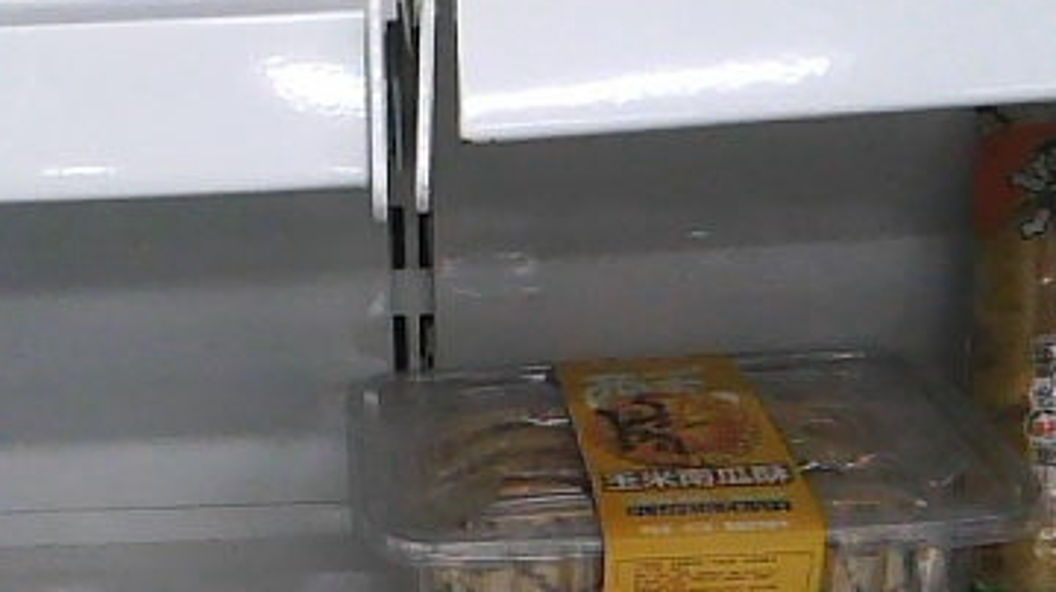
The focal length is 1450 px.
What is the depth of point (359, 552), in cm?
66.6
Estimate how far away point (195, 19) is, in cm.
24.1
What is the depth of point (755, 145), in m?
0.59
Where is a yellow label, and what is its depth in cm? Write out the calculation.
Location: (714, 540)
Edge pixels: (607, 542), (819, 517)
Size in pixels = sqrt((819 - 607)^2 + (542 - 517)^2) = 213 px
Physical size: about 7.2 cm
Distance from the camera = focal length * physical size / size in pixels = 1450 * 7.2 / 213 = 49.0 cm
